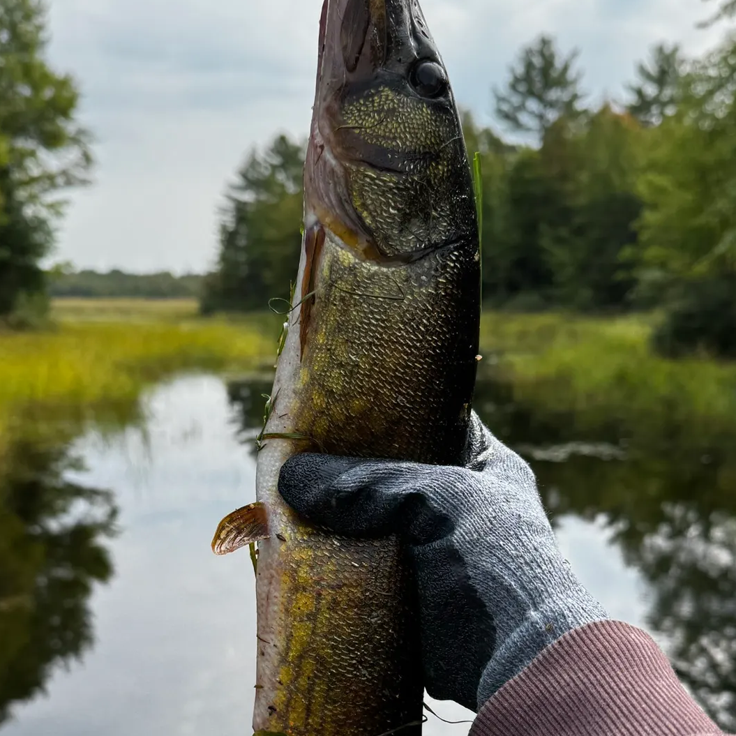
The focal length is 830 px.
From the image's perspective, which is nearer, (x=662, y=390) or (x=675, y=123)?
(x=662, y=390)

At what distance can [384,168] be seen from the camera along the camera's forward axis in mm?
1691

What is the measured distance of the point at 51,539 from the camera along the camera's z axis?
799cm

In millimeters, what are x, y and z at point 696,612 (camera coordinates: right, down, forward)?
(2793, 2086, 7125)

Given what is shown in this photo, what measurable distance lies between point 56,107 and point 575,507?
26.0 m

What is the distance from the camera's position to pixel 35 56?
29.2m

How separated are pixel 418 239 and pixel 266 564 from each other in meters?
0.72

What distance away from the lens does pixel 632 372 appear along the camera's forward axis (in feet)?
63.9

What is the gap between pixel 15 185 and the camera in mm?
28686

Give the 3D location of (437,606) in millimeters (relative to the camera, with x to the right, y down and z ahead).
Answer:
(135, 470, 1633)

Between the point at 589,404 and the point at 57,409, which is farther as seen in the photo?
the point at 589,404

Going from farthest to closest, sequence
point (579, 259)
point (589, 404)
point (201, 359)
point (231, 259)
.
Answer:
point (231, 259) → point (579, 259) → point (201, 359) → point (589, 404)

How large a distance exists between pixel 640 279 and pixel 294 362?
1149 inches

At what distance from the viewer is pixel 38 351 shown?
59.6 ft

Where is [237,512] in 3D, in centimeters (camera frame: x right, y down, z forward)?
(-26, 29, 165)

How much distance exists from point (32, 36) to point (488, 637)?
32.6 m

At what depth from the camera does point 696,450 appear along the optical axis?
12.6m

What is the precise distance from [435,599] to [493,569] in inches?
6.2

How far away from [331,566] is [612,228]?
36.4 m

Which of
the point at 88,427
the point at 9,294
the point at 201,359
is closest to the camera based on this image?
the point at 88,427

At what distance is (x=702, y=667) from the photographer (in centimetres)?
620

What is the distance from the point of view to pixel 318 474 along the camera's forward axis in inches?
62.7

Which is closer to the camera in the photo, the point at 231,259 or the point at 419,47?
the point at 419,47
